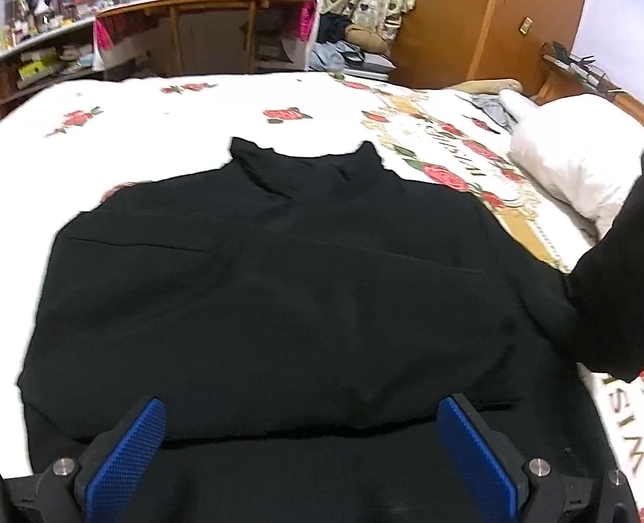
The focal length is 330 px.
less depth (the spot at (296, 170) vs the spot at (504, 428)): the spot at (504, 428)
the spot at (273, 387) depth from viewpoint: 18.7 centimetres
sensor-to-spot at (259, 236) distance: 27.6 centimetres
